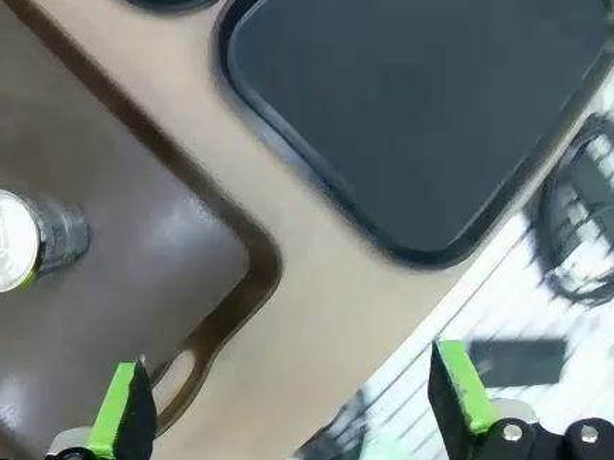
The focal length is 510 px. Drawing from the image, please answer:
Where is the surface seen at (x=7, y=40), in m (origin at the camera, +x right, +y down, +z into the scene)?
(-0.227, -0.146, 0.325)

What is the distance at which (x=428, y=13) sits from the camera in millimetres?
381

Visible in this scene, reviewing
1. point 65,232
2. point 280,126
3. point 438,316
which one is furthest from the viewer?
point 438,316

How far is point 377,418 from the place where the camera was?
0.546 meters

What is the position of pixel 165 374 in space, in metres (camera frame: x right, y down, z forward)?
(-0.105, 0.109, 0.361)

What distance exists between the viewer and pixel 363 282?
0.388 meters

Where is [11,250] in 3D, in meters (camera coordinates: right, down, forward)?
(-0.148, 0.010, 0.226)

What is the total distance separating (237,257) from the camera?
0.368m

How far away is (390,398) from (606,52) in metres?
0.431

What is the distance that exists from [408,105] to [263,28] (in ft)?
0.412

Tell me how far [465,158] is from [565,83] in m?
0.130

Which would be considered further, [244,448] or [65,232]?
[244,448]

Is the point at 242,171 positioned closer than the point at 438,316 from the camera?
Yes

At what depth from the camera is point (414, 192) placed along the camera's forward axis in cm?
38.9

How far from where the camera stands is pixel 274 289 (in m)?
0.355

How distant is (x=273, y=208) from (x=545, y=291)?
0.402 m

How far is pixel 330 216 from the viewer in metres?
0.380

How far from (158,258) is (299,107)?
0.497ft

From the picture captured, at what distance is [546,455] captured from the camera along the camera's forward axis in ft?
0.301

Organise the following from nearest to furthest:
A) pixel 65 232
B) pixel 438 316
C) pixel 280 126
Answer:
pixel 65 232 < pixel 280 126 < pixel 438 316

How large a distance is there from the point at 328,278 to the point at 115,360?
173 mm

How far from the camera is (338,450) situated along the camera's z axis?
1.710ft
